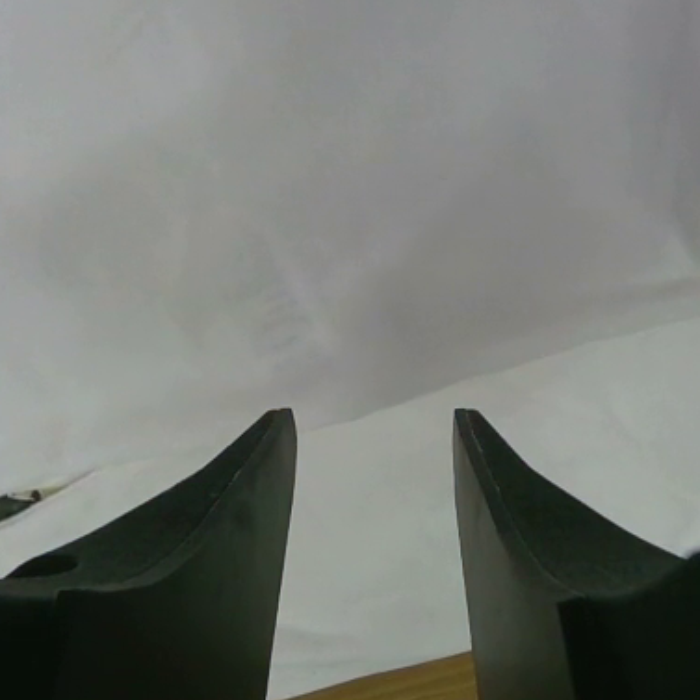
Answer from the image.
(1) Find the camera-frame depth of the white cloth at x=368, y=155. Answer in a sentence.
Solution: Seen from the camera, the white cloth lies at a depth of 172 mm.
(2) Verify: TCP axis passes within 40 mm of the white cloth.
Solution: Yep.
